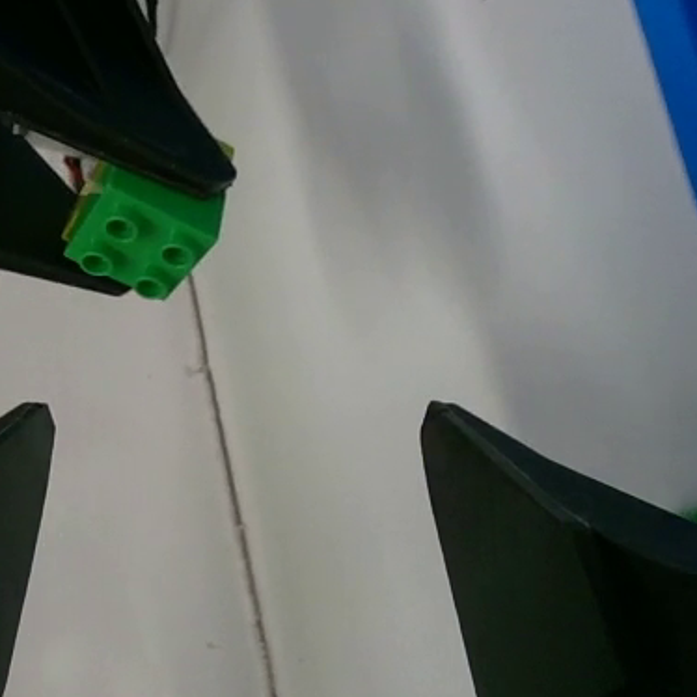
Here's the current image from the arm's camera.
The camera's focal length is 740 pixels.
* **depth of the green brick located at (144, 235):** 7.6 inches
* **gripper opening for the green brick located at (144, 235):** 1.4 inches
